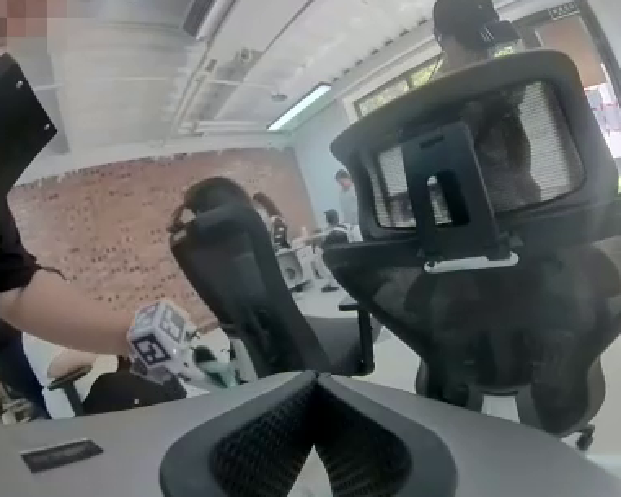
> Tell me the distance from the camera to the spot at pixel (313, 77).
3.77 m
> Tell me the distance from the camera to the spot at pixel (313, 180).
5.53 m
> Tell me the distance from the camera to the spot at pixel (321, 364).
0.81 m
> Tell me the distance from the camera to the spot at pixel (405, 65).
3.46 m
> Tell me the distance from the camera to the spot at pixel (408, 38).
2.95 m
